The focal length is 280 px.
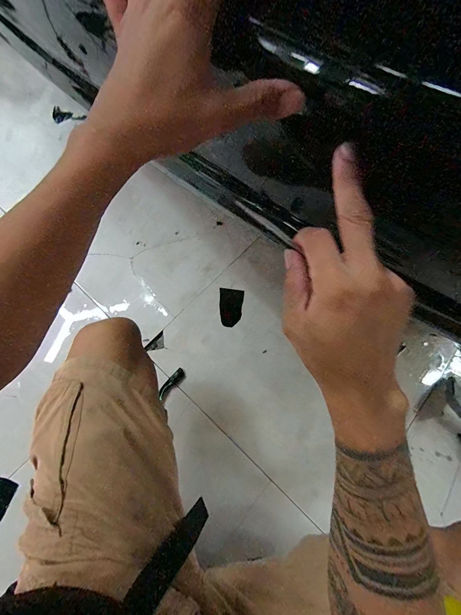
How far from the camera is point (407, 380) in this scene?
2.351ft

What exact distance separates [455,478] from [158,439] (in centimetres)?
68.8

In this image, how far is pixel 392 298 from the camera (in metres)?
0.170

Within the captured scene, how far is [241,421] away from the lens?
2.139 ft

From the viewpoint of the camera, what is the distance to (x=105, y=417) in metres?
0.361

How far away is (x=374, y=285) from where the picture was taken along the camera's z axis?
0.165m

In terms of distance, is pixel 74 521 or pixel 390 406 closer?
pixel 390 406

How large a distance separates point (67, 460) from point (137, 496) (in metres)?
0.096

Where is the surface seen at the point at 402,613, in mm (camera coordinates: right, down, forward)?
(108, 192, 175)

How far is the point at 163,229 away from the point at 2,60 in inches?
32.48

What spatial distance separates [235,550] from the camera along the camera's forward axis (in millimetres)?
554

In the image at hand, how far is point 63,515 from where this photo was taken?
314mm

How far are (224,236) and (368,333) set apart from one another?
69.5 cm

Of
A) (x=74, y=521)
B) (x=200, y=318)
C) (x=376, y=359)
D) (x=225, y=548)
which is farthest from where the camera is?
(x=200, y=318)

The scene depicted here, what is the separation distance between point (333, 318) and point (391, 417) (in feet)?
0.261

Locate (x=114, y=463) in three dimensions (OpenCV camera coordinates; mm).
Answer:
(-144, 193, 345)

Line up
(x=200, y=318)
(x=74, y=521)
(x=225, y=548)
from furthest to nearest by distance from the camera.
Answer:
(x=200, y=318) → (x=225, y=548) → (x=74, y=521)

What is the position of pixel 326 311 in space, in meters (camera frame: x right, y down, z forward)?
(0.059, 0.003, 0.171)

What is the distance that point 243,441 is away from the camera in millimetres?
639

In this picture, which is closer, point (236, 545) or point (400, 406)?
point (400, 406)

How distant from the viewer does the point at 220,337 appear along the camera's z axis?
716 mm

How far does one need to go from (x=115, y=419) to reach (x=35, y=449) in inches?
4.12
